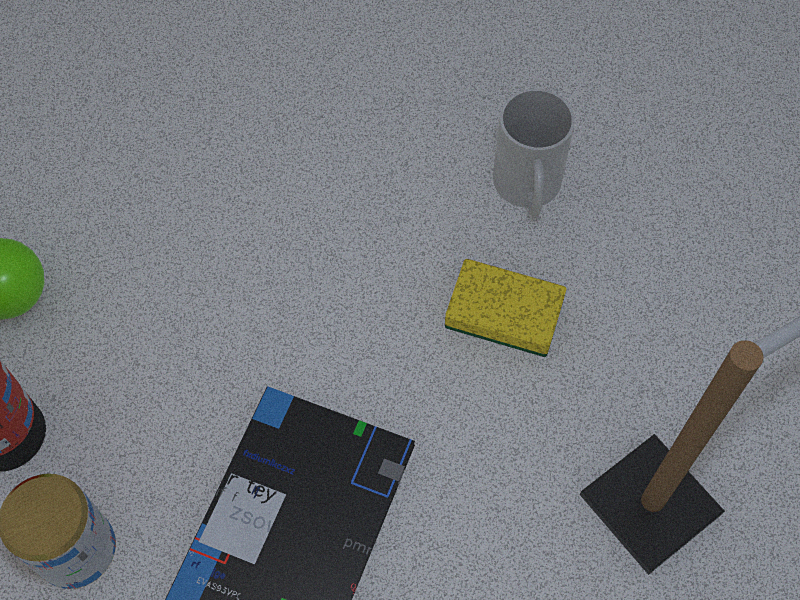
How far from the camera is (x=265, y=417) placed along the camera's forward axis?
43.18 inches

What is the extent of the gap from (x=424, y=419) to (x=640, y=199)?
334mm

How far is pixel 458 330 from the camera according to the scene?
1.142 meters

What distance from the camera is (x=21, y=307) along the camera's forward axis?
112.2 cm

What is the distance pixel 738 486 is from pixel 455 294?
320 millimetres

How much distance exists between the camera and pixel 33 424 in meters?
1.069

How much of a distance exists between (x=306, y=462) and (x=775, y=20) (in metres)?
0.734

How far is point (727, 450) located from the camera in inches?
42.92

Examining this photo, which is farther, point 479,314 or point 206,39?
point 206,39

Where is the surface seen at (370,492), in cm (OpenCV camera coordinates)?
(-2.7, 17.6, 106.3)

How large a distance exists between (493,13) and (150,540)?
0.694 metres

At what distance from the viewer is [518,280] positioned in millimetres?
1140

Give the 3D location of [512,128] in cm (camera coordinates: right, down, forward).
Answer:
(11.6, -17.6, 119.2)

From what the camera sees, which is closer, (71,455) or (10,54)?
(71,455)

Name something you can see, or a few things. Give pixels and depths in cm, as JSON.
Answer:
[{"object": "mug", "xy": [528, 164], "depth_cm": 113.7}]

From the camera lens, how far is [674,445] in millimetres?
921

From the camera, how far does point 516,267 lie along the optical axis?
1.179 meters

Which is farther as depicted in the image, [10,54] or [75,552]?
[10,54]
